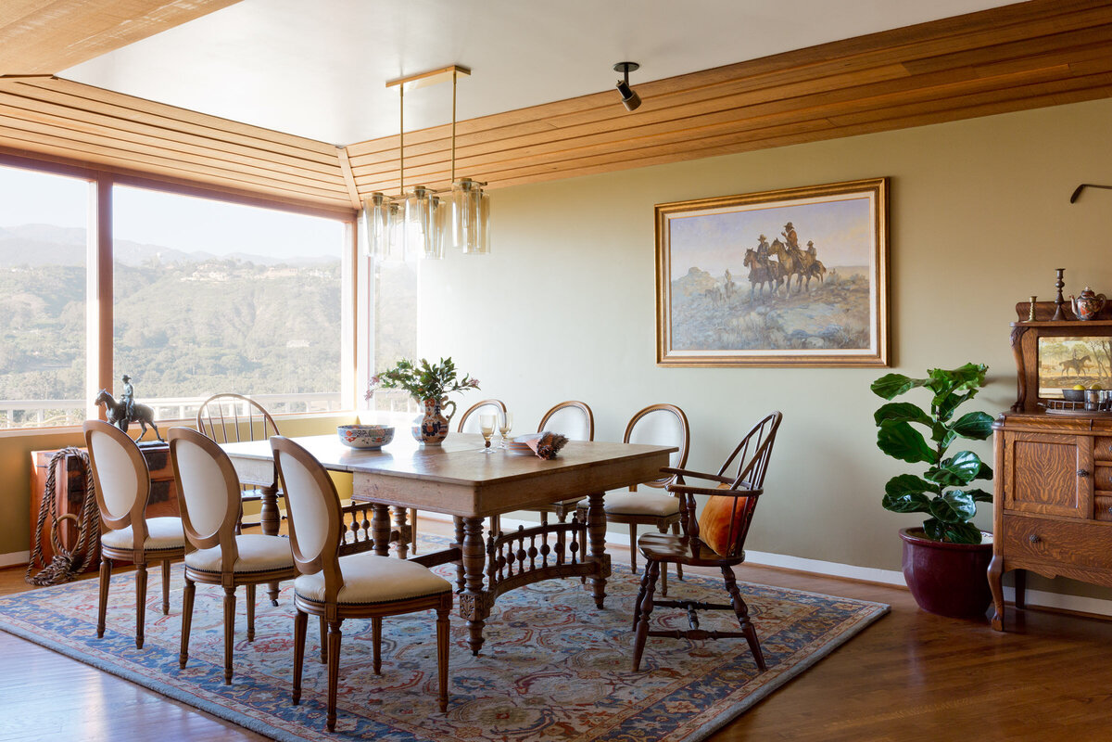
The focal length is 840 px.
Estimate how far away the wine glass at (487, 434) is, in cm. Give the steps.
Edges: (487, 412), (487, 452)
Actual span ≈ 18.8 cm
Span in the image = 452 − 412 = 40 px
Distance from the camera = focal length × actual span ÷ span in the image = 840 × 18.8 ÷ 40 = 394.8 cm
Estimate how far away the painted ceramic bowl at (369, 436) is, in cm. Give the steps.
Edges: (337, 433), (394, 434)
Actual span ≈ 26.9 cm
Span in the image = √((394 − 337)² + (434 − 433)²) = 57 px
Distance from the camera = focal length × actual span ÷ span in the image = 840 × 26.9 ÷ 57 = 396.4 cm
